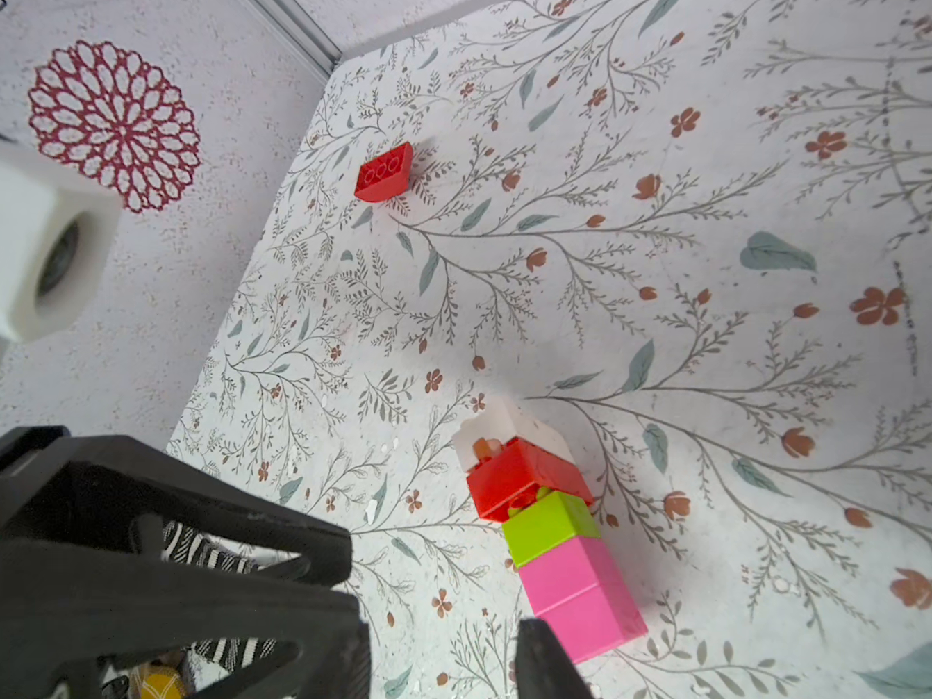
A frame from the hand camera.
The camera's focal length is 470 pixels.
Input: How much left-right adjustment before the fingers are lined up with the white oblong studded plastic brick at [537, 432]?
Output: 46 millimeters right
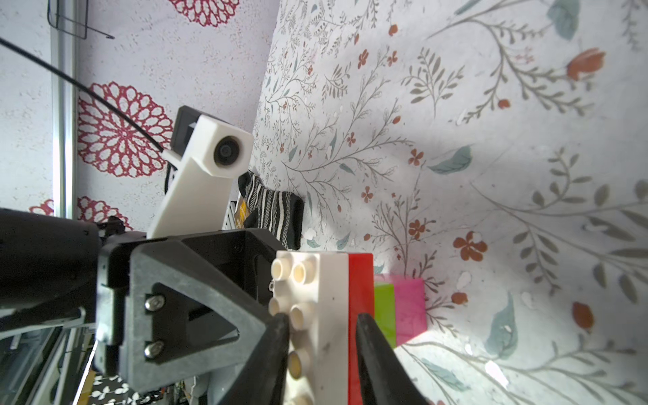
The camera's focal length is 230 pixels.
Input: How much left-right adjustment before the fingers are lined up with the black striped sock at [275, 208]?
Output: 78 millimeters left
